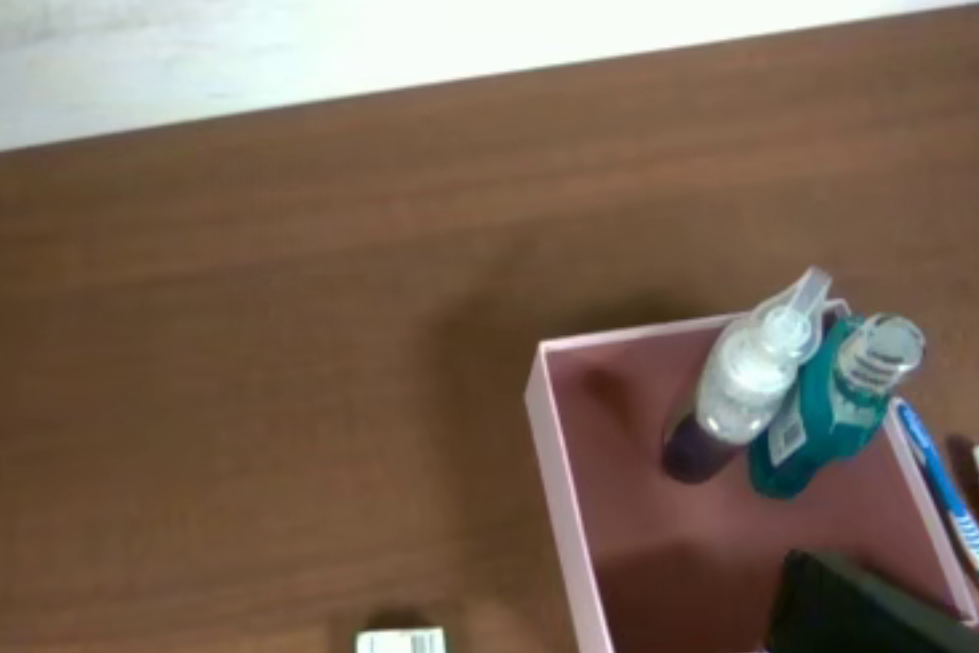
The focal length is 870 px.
measured fingertip distance to the blue mouthwash bottle at (833, 411): 438 mm
